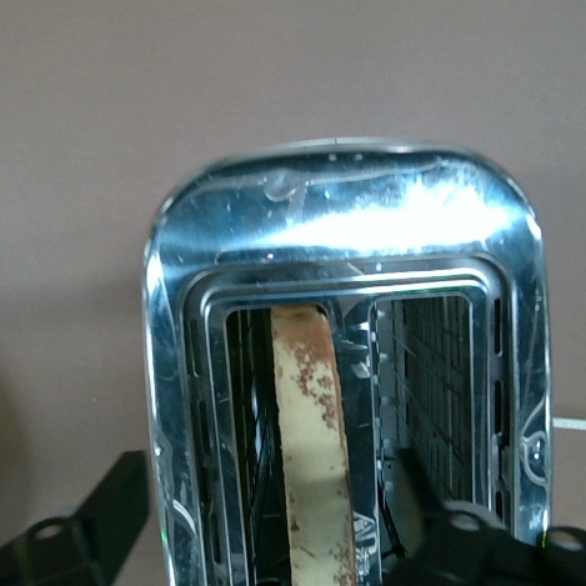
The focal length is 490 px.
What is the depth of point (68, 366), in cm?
35.6
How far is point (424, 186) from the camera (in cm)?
16.8
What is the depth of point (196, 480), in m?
0.178
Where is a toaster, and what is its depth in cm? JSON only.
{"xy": [409, 241], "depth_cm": 17.0}
